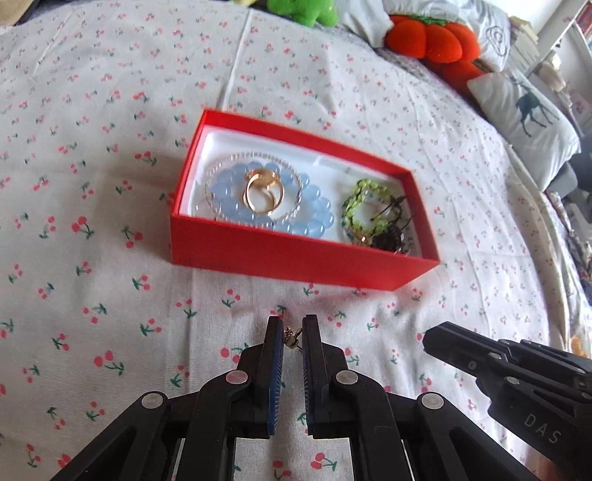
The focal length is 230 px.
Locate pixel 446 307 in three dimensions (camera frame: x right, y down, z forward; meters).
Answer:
(0.146, 0.057, 0.231)

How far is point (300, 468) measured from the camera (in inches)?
5.03

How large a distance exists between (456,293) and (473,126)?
419 millimetres

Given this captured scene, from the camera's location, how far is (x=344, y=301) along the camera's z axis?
0.198 m

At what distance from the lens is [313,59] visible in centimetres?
32.6

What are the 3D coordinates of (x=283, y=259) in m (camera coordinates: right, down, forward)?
(-0.008, 0.006, 0.163)

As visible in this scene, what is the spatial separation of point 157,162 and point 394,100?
14.77 inches

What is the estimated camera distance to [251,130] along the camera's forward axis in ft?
0.601

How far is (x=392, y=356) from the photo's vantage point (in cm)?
19.1

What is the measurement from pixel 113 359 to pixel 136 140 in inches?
6.78

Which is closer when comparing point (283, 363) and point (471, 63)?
point (283, 363)

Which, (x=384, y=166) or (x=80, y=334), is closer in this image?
(x=80, y=334)

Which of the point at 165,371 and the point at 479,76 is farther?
the point at 479,76

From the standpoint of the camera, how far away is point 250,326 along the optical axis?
0.540ft

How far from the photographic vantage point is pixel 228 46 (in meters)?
0.285

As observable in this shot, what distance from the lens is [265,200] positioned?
0.166 meters

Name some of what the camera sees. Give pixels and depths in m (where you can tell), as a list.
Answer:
- small earring [291,337]
- red box [296,252]: 0.155 m

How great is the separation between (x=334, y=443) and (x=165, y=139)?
265mm
